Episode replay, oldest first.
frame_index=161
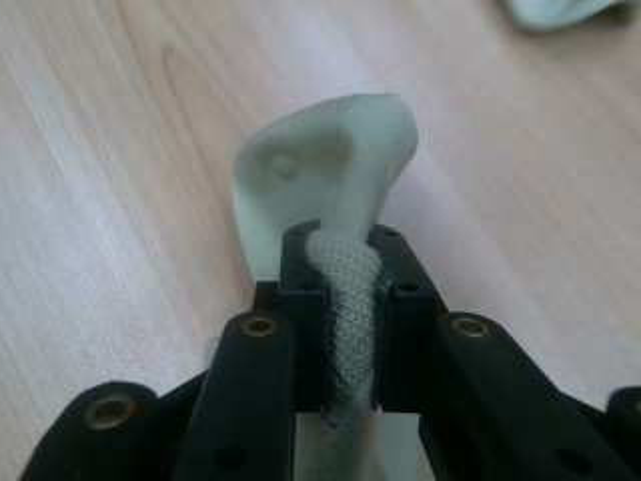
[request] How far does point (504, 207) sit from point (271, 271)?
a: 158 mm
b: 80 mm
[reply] b
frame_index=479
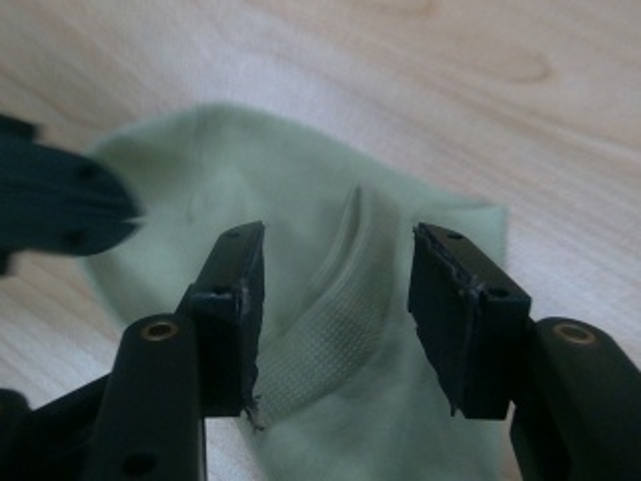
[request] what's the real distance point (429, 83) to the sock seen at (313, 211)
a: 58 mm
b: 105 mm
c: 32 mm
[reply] a
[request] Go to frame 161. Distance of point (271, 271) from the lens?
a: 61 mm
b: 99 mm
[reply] b
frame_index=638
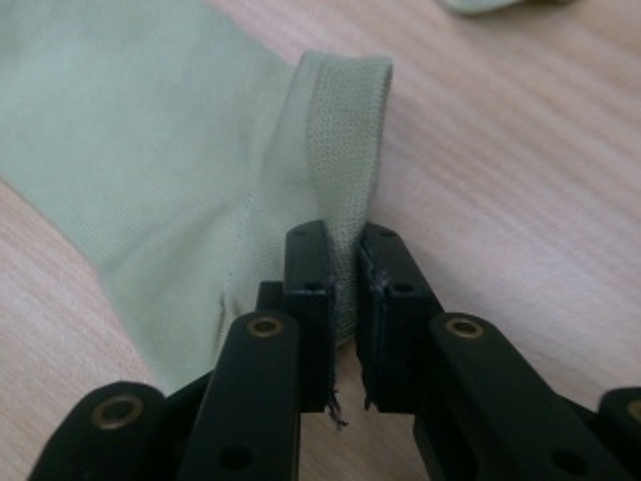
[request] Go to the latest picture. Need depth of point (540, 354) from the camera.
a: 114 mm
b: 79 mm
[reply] a
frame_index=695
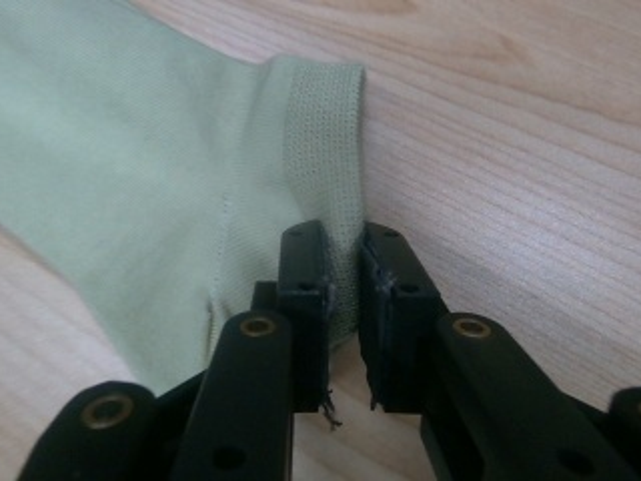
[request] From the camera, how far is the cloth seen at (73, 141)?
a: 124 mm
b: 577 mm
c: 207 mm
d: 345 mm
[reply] a
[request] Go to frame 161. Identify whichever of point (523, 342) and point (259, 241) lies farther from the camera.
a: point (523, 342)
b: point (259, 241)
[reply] a
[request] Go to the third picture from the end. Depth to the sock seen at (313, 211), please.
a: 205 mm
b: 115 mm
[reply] b
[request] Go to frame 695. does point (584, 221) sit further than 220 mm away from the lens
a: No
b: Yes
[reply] a
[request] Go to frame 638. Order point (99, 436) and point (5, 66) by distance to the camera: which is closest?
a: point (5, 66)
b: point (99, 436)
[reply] b
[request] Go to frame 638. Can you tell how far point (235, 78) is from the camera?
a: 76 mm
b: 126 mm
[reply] b
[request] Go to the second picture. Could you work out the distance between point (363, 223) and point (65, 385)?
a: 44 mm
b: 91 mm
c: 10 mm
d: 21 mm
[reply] b
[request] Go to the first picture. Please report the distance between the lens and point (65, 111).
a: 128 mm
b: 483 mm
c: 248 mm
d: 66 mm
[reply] a
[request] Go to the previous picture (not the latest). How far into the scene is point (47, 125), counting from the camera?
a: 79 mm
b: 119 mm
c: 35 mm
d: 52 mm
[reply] b
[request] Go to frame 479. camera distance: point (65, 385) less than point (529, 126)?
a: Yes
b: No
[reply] a
